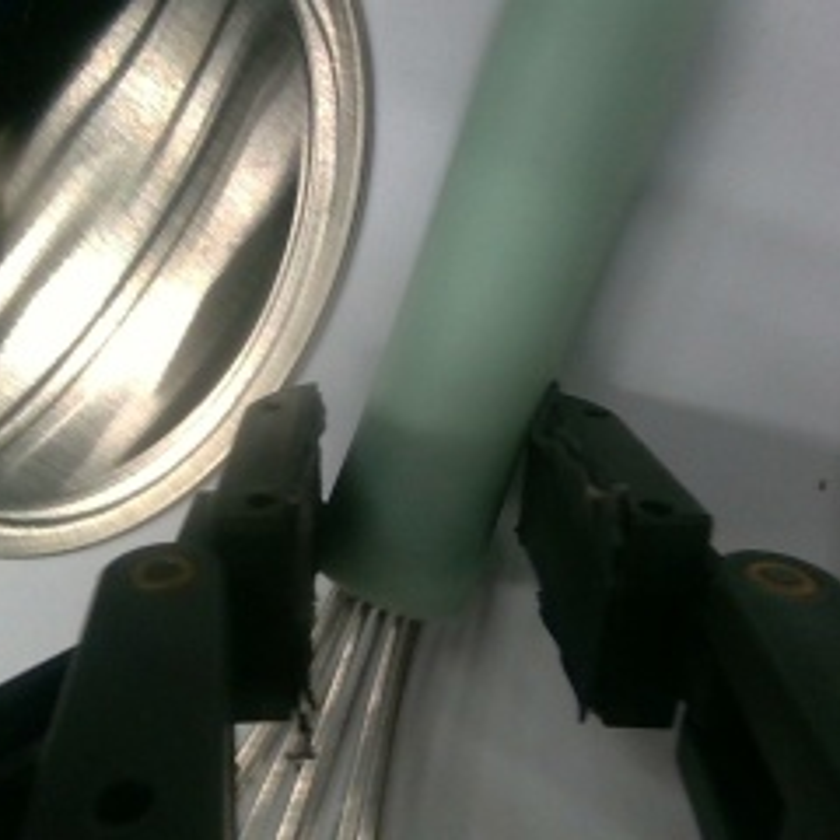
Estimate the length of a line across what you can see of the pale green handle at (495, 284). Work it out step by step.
Actual span: about 1.9 cm
Opposite edges: (421, 256), (578, 316)
Span in the image = sqrt((578 - 421)^2 + (316 - 256)^2) = 168 px
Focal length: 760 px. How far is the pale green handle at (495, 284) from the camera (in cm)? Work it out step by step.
Distance from the camera = focal length * actual span / span in the image = 760 * 1.9 / 168 = 8.6 cm
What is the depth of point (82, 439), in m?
0.14
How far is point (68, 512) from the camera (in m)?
0.14
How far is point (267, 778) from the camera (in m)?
0.12
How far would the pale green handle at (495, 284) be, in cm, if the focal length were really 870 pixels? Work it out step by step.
Distance from the camera = focal length * actual span / span in the image = 870 * 1.9 / 168 = 9.8 cm
